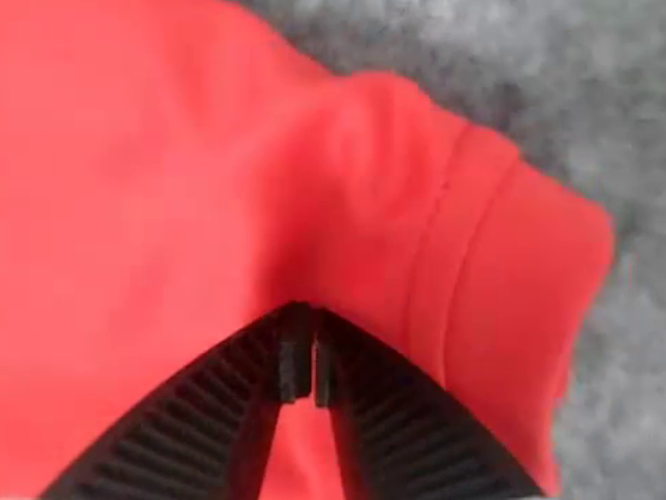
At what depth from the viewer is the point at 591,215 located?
10.6cm

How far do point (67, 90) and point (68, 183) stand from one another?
1.7 cm

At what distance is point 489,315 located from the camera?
4.48 inches

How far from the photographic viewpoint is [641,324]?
0.128 meters

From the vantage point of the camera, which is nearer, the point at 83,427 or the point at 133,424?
the point at 133,424

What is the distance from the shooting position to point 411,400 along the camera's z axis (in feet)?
0.335

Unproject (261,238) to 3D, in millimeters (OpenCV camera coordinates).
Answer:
(-13, -2, 116)

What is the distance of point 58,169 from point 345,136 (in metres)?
0.052

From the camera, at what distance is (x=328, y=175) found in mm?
108

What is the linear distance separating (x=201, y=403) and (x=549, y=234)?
2.53 inches

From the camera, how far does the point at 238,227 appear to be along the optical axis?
4.53 inches

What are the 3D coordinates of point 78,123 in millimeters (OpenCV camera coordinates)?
(-44, -22, 108)

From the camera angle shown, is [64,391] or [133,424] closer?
[133,424]

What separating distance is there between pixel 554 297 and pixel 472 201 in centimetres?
2.2

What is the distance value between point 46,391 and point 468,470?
91 millimetres

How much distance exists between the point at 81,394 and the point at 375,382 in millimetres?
66

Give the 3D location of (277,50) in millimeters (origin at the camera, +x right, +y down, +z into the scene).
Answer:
(-9, -32, 100)

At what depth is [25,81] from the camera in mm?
106

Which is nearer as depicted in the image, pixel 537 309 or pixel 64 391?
pixel 537 309

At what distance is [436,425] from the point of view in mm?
96

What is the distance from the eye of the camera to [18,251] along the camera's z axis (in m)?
0.120
